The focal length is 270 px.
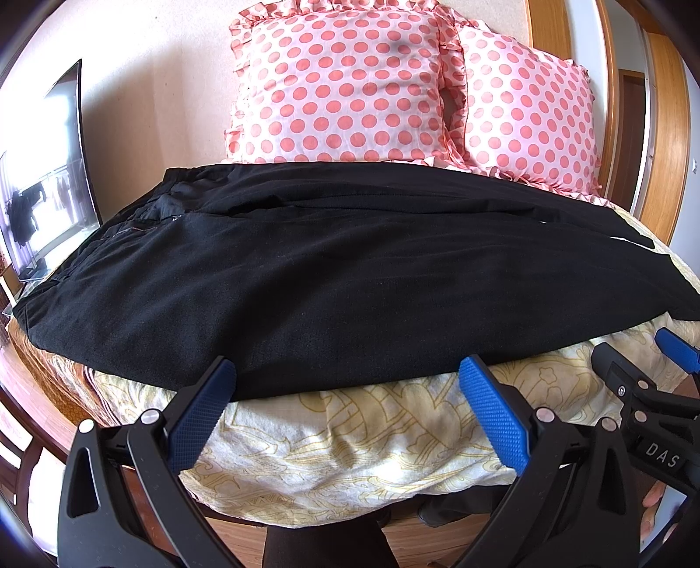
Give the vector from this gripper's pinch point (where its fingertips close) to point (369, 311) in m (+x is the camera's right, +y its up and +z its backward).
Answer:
(0.011, 0.021, -0.014)

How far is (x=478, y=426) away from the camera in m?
0.099

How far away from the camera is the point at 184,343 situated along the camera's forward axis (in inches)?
4.62

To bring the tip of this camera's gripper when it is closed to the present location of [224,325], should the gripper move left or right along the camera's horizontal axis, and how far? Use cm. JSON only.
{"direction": "left", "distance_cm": 6.5}

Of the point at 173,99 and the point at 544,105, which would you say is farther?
the point at 173,99

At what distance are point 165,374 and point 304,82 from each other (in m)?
0.540

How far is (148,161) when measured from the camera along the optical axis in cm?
58.7

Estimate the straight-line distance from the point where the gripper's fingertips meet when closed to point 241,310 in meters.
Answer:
0.063

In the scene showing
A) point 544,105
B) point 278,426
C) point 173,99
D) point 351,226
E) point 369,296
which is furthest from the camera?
point 173,99

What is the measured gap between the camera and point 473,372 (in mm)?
97

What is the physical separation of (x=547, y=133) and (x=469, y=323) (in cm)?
56.4

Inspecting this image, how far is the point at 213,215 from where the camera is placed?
9.43 inches

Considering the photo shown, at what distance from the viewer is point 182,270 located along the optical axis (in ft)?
0.566

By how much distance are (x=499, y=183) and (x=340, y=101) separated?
1.077 feet

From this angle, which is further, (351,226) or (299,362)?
(351,226)

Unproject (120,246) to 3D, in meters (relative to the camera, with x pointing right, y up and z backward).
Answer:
(-0.258, 0.043, -0.219)

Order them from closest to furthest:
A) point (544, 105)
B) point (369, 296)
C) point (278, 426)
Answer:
1. point (278, 426)
2. point (369, 296)
3. point (544, 105)

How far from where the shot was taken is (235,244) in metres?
0.203

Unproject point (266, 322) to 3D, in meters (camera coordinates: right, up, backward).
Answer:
(-0.044, -0.020, -0.137)

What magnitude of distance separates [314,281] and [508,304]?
0.123 metres

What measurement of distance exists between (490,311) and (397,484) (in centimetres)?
10.9

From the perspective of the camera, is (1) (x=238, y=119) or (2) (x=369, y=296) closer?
(2) (x=369, y=296)

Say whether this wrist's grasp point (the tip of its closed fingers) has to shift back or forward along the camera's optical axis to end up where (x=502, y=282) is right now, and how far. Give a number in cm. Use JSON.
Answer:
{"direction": "forward", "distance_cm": 3.4}

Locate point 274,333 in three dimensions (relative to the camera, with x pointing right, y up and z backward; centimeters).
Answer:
(-3.8, -2.5, -13.1)

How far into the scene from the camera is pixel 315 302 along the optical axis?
15.2 centimetres

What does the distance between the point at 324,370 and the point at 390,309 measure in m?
0.053

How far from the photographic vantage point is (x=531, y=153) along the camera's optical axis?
0.424m
